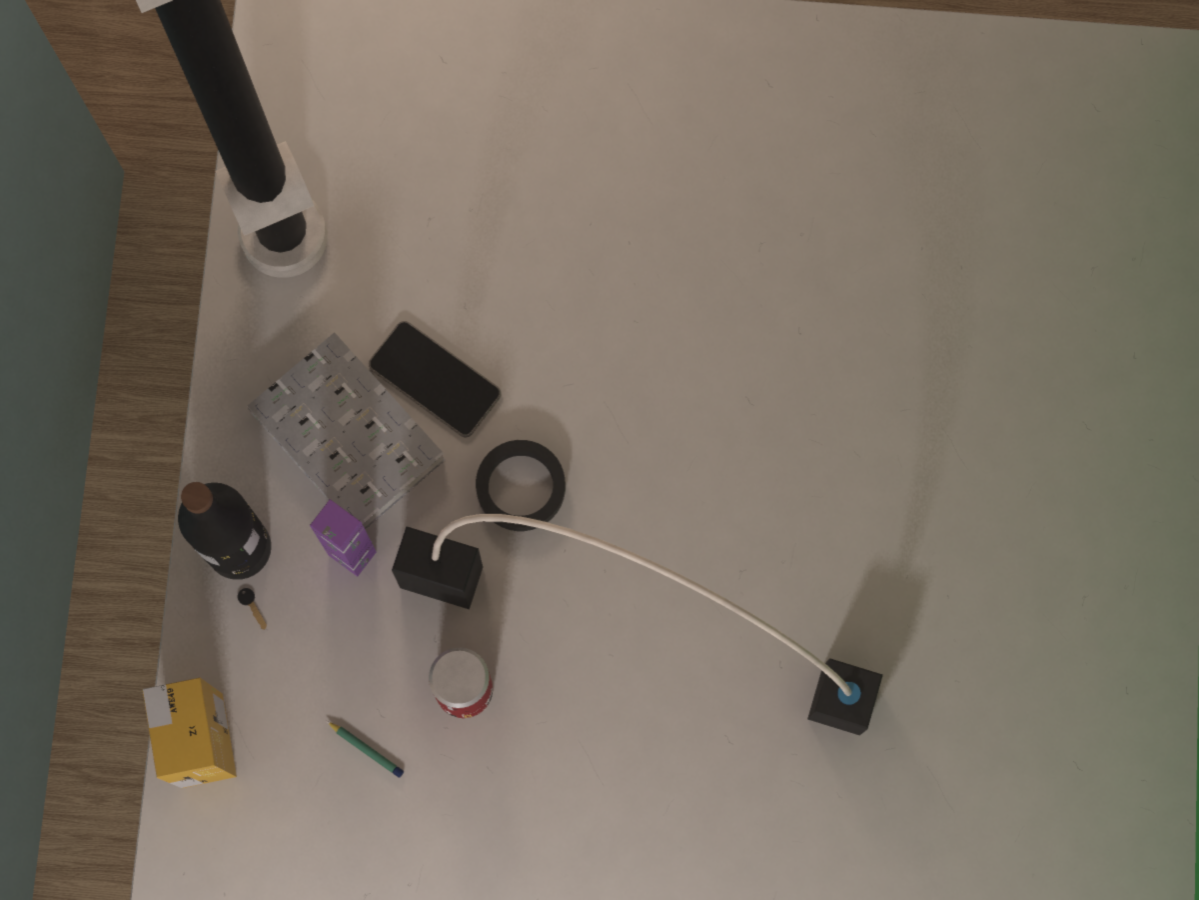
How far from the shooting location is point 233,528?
239.8 cm

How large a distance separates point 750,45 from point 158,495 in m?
1.285

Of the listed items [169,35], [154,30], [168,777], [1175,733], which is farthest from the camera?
[154,30]

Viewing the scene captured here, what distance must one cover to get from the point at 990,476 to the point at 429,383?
667 millimetres

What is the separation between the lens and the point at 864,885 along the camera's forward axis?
252.5 centimetres

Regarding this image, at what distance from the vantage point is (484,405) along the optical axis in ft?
8.635

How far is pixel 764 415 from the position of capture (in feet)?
8.666

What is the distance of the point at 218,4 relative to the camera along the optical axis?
211.9 centimetres

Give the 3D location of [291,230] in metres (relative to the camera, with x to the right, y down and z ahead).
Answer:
(-0.355, -0.253, 2.587)

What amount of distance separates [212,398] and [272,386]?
0.082 m

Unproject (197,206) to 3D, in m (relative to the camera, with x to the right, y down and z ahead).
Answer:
(-0.645, -0.390, 3.602)

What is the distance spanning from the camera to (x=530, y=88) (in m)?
2.727

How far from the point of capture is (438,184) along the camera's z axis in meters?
2.699

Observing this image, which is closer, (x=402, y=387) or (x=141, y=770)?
(x=402, y=387)

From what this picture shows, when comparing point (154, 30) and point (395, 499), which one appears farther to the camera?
point (154, 30)

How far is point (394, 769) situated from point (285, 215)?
634 millimetres

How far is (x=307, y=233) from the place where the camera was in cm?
264.7
